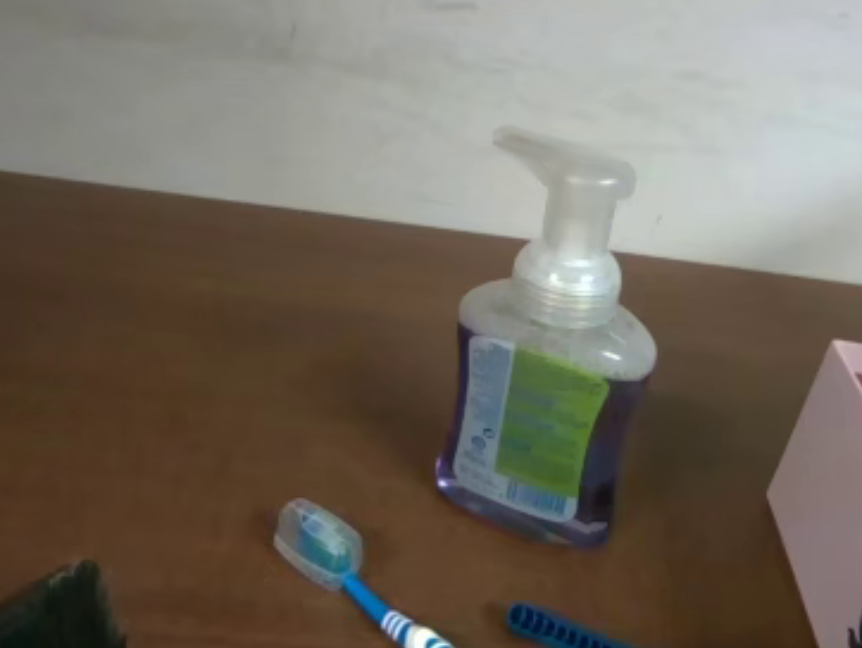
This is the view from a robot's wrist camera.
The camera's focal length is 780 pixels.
### Does the blue-and-white toothbrush appear on the right-hand side relative to the gripper?
1: No 2: Yes
1

### What is the lateral distance, with direction, from the gripper tips to the bottle?
1: right by 24 mm 2: left by 24 mm
1

### How far in front of the end effector tip, along its axis, is the bottle?
1: 117 mm 2: 186 mm
2

### How far forward, along the gripper's axis, is the blue-and-white toothbrush from the tips of the jaws?
1: 61 mm 2: 37 mm 3: 159 mm 4: 98 mm
3

